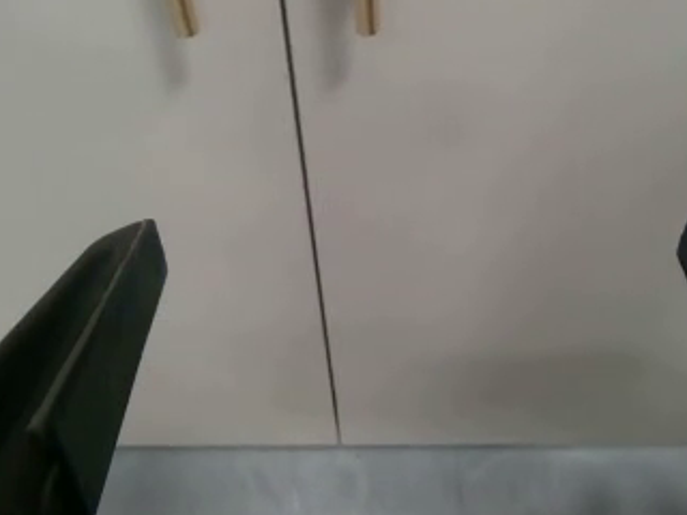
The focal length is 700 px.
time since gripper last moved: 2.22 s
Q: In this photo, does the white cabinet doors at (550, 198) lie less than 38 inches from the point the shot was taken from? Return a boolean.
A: true
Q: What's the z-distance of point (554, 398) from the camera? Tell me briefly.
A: Relative to the camera, point (554, 398) sits at a depth of 24 inches.
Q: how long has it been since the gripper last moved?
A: 2.22 s
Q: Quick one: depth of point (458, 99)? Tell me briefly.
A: The z-distance from the camera to point (458, 99) is 14 inches.
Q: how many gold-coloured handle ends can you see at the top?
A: two
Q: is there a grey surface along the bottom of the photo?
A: yes, there is
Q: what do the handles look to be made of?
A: metal, maybe brass
